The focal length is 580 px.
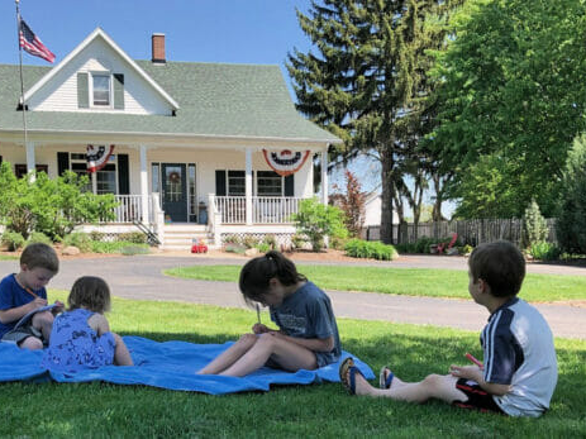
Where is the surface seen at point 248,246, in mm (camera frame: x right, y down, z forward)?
(-1464, 872, 18949)

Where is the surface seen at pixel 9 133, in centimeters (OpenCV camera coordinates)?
(-919, -279, 1848)

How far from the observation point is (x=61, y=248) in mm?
15721

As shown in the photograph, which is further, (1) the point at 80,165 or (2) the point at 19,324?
(1) the point at 80,165

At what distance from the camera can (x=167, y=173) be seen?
2173 cm

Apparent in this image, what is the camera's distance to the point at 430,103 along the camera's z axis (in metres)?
30.8

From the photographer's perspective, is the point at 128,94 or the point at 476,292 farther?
the point at 128,94

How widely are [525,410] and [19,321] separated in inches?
152

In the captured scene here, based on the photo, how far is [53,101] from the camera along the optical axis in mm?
20254

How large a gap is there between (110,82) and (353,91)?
47.1 ft

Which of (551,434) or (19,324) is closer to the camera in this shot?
(551,434)

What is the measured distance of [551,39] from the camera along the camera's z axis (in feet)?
75.2

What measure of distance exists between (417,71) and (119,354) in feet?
98.0

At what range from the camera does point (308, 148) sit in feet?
70.2

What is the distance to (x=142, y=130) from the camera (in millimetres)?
19495

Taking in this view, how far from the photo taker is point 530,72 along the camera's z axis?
2417cm

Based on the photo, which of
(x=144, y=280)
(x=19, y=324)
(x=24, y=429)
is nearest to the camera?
(x=24, y=429)

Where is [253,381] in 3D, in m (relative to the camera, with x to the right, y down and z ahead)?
(-0.25, 1.04, 3.70)

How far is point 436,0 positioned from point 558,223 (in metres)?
16.6

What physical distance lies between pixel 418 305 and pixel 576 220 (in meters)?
11.5

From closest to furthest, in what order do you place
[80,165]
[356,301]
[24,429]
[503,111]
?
[24,429], [356,301], [80,165], [503,111]

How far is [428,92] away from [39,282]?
30243 mm

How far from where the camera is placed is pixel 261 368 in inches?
164
